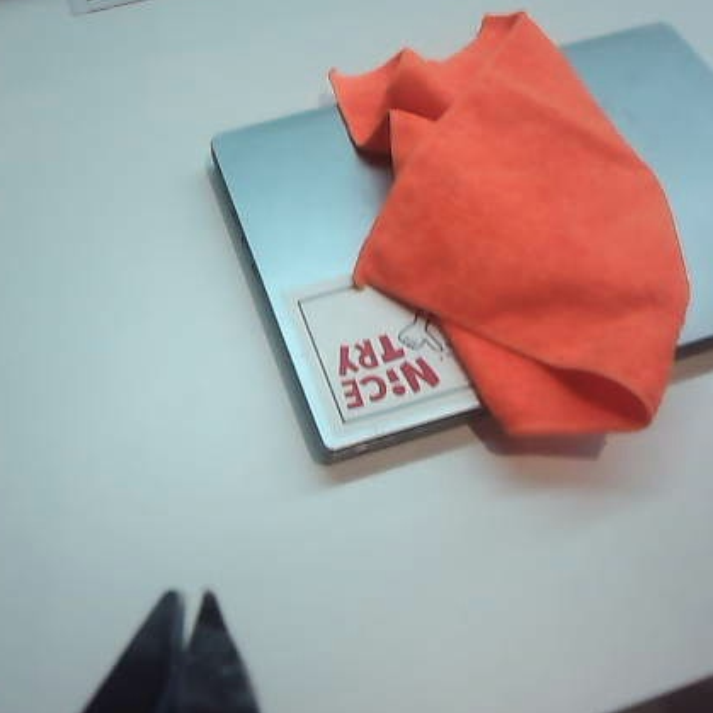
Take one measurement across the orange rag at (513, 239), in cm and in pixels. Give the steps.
Real size ~ 16.2 cm
Opposite edges: (376, 287), (661, 188)
Size in the image = sqrt((661 - 376)**2 + (287 - 188)**2) = 302 px
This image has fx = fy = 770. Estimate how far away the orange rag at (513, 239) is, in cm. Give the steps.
Distance = focal length * real size / size in the image = 770 * 16.2 / 302 = 41.3 cm
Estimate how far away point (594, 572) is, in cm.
35.3
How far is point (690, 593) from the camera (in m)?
0.346
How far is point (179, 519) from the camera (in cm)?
37.5
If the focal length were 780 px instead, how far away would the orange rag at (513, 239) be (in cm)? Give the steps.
Distance = focal length * real size / size in the image = 780 * 16.2 / 302 = 41.8 cm
